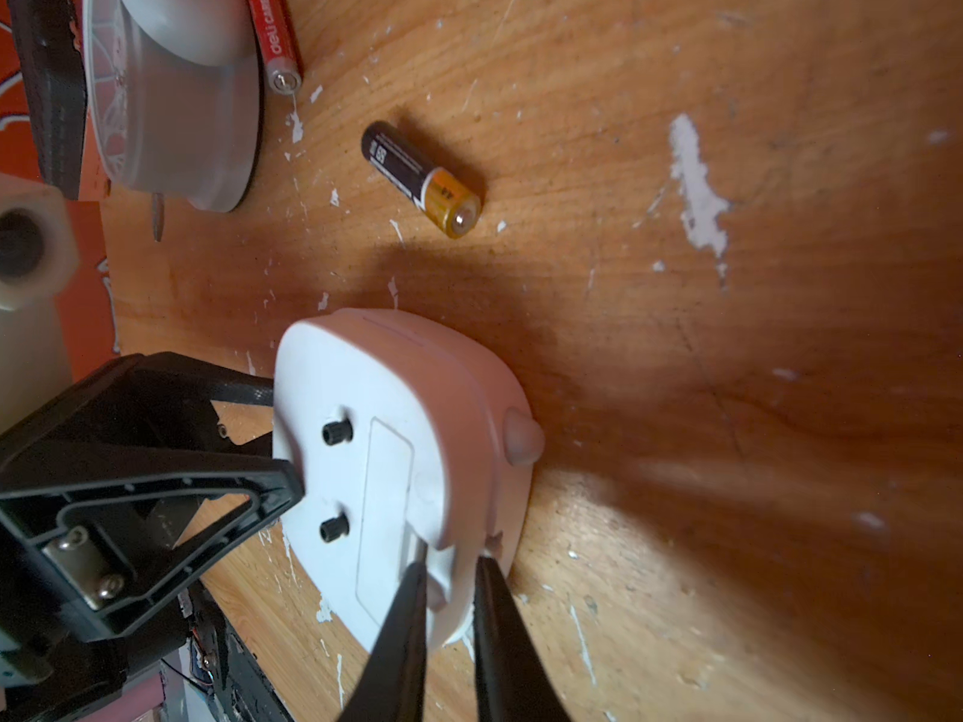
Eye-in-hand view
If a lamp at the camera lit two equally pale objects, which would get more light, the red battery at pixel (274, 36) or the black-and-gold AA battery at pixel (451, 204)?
the black-and-gold AA battery

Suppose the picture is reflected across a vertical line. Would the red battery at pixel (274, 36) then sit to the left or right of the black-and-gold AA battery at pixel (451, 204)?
right

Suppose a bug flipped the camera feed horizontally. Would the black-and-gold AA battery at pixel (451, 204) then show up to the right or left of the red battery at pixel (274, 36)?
left

